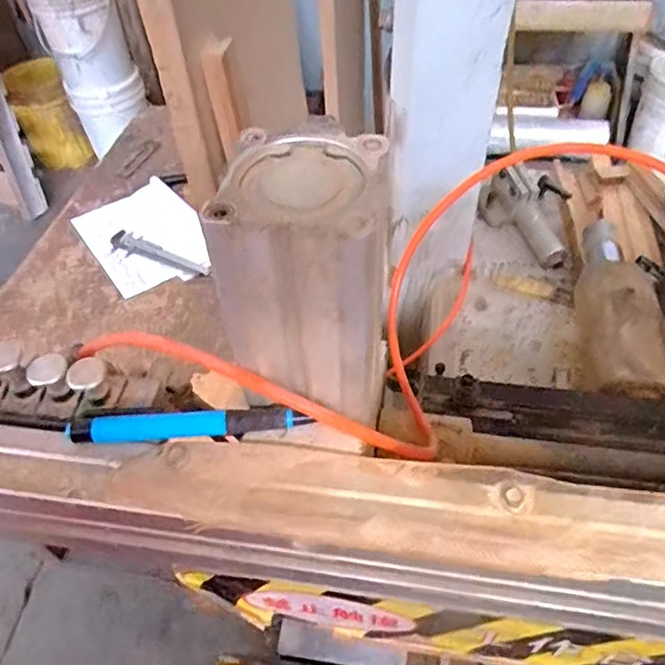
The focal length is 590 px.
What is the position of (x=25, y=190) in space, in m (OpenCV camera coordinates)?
(-1.084, -0.503, 2.070)

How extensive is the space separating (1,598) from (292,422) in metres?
1.57

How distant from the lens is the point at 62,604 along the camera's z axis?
1.33 metres

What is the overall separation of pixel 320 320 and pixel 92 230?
116.6 centimetres

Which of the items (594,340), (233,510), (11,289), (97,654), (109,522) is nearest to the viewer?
(233,510)

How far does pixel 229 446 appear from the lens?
11.28 inches

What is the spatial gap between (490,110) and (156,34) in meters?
0.47

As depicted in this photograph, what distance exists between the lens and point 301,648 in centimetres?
45.4

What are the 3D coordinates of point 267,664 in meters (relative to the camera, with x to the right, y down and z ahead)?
(-0.050, 0.255, 0.450)

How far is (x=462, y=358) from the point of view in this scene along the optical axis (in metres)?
0.77

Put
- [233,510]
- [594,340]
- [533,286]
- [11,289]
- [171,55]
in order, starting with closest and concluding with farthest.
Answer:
1. [233,510]
2. [171,55]
3. [594,340]
4. [533,286]
5. [11,289]

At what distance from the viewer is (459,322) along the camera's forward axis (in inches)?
32.18

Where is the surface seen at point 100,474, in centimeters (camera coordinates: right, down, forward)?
(-11.1, 6.8, 28.0)

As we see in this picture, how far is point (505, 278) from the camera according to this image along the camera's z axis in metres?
0.86

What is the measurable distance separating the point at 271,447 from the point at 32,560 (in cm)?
147.9

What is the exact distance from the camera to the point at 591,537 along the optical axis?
254mm

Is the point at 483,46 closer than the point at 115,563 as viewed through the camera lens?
Yes

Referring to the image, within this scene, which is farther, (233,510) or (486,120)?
(486,120)

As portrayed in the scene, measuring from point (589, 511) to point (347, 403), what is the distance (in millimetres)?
118

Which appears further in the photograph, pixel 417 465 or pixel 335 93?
pixel 335 93

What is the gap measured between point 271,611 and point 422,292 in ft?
2.05

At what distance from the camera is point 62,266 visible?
1.21 m

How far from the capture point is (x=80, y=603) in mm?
1340
